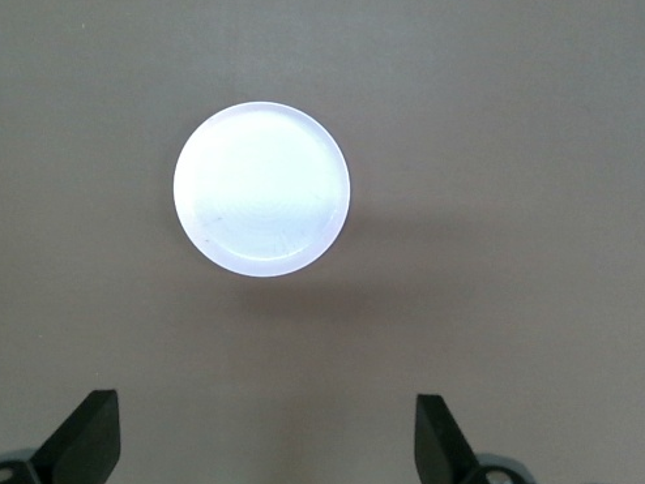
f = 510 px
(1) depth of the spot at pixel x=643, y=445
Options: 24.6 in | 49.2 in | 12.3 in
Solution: 24.6 in
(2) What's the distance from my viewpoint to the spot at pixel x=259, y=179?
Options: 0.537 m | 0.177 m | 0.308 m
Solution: 0.537 m
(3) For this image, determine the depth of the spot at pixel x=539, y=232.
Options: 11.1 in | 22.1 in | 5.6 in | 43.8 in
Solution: 22.1 in
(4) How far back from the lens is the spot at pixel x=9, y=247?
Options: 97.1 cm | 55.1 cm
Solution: 55.1 cm
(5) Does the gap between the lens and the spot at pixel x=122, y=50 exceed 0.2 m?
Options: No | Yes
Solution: Yes
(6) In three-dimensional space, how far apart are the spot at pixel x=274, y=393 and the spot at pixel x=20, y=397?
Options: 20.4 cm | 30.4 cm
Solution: 30.4 cm
